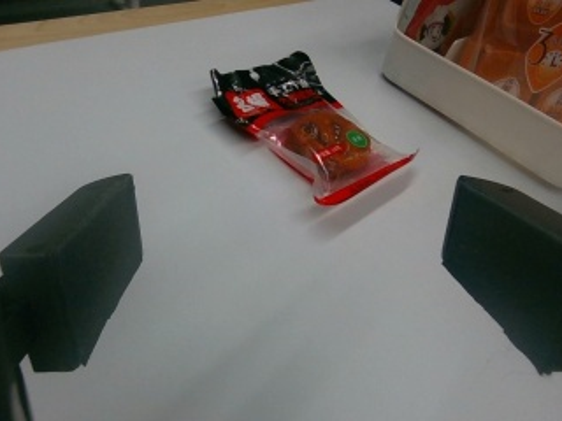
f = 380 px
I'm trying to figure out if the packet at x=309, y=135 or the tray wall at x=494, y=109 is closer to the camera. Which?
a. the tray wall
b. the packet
b. the packet
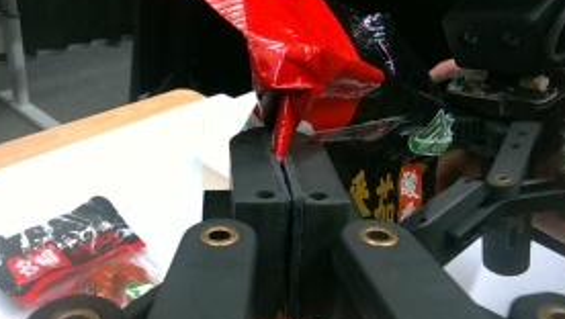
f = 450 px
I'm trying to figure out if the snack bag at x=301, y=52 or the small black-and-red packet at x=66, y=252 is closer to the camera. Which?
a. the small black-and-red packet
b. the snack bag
b. the snack bag
